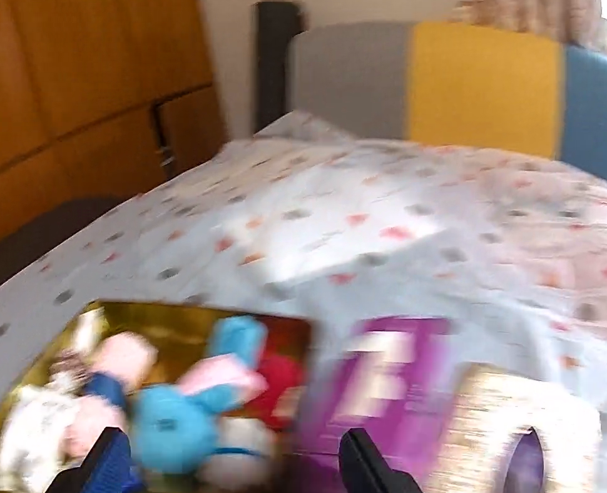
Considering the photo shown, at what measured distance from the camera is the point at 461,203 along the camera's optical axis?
0.695 meters

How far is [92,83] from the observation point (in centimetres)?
104.8

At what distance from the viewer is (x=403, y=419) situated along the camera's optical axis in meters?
0.160

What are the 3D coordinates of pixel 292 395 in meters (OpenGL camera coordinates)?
(-0.007, -0.120, -0.295)

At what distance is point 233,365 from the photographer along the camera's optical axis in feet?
0.985

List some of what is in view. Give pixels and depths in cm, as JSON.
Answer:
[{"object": "rabbit", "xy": [180, 424], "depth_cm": 24.4}]

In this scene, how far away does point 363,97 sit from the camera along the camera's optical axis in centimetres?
99.2

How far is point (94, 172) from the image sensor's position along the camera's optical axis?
112.5 cm

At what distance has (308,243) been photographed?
54.2cm

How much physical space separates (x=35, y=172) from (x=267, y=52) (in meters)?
0.830

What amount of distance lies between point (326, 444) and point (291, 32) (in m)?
1.278

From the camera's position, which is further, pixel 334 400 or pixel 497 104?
pixel 497 104

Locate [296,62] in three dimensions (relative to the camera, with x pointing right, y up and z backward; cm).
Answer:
(0.1, 57.0, -109.2)

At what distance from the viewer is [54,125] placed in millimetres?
965

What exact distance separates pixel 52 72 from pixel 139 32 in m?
0.373

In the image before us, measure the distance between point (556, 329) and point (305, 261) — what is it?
1.125 feet

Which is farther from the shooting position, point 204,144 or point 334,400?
point 204,144

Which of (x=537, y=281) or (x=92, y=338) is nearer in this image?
(x=92, y=338)
